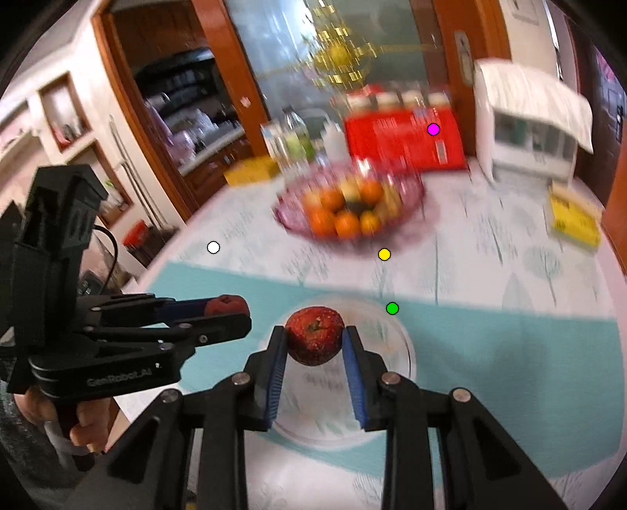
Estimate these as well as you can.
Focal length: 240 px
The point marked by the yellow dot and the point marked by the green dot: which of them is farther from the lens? The point marked by the yellow dot.
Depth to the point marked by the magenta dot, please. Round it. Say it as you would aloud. Forty-three centimetres.
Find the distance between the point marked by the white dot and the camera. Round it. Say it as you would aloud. Fifty-two centimetres.
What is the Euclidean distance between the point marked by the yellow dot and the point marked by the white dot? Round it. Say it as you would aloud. Thirty-eight centimetres.
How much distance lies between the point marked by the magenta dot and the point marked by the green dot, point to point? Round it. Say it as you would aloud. Forty-three centimetres.
